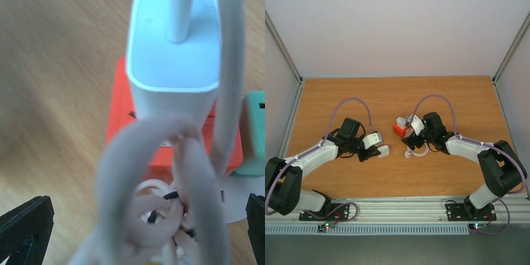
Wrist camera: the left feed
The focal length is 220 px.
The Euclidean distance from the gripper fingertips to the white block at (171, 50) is 7 centimetres.
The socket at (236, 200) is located 9 centimetres from the end effector's fingertips.
